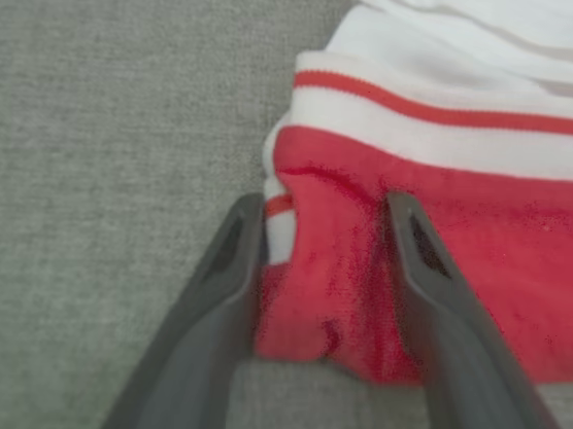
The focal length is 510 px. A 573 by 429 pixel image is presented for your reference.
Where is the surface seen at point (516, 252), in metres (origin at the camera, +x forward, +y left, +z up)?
(0.104, -0.050, -0.008)

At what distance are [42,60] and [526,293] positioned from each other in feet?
0.409

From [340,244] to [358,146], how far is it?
0.021m

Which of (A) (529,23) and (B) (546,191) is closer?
(B) (546,191)

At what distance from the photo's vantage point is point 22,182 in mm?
109

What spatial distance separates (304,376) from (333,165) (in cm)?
4.1

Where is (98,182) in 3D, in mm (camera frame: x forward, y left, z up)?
(110, 39, 7)

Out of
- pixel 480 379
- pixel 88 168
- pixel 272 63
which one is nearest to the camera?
pixel 480 379

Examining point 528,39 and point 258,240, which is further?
point 528,39

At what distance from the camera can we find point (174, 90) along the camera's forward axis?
12.5 centimetres

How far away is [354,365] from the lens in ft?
0.304

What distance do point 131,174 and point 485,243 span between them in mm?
77

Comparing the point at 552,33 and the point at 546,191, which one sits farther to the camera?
the point at 552,33

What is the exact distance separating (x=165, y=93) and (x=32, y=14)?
0.155ft

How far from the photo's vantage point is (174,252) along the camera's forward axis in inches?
4.03

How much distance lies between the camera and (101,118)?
0.119m

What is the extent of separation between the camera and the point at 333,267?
0.098 metres

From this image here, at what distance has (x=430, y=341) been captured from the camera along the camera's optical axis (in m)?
0.076

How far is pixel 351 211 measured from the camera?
0.105m

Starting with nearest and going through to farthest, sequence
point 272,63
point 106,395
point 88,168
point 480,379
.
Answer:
1. point 480,379
2. point 106,395
3. point 88,168
4. point 272,63

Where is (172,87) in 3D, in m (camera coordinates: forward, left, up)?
(0.125, 0.028, 0.031)

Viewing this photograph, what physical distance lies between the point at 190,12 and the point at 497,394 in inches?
4.87

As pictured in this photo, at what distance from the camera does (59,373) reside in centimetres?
9.0
